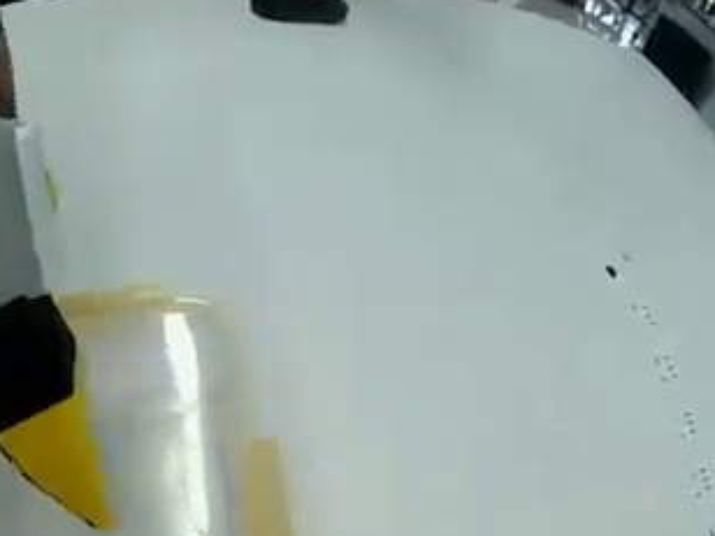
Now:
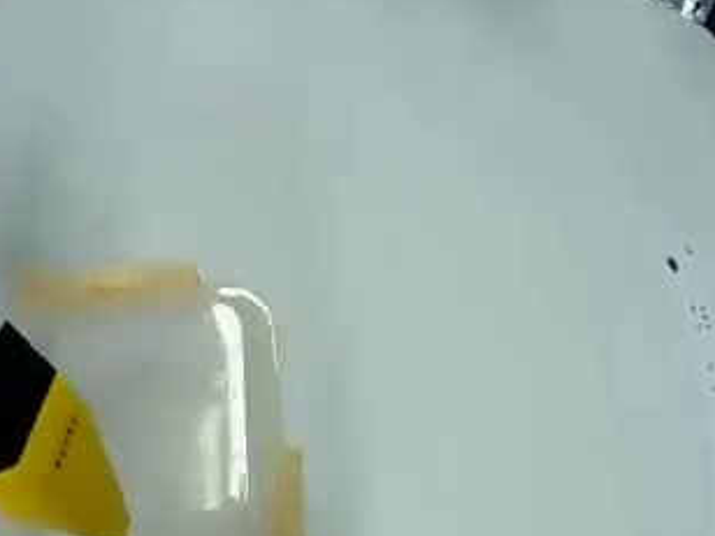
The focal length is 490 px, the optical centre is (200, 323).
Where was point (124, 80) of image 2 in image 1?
[86, 126]
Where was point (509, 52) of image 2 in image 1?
[447, 88]
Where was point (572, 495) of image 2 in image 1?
[539, 482]
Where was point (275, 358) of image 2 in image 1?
[240, 372]
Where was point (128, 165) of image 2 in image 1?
[93, 203]
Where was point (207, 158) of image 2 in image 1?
[167, 195]
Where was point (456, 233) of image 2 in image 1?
[403, 252]
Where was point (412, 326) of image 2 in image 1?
[367, 336]
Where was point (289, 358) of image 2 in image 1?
[253, 372]
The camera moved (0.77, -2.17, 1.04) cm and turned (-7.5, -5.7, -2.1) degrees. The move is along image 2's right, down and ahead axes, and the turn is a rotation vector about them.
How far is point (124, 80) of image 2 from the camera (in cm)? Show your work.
Match in image 1: (86, 126)
Lens distortion: too large to triangulate
Estimated depth ≈ 31.1 cm
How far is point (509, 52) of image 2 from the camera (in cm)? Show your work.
Match in image 1: (447, 88)
Lens distortion: too large to triangulate
Estimated depth ≈ 30.0 cm
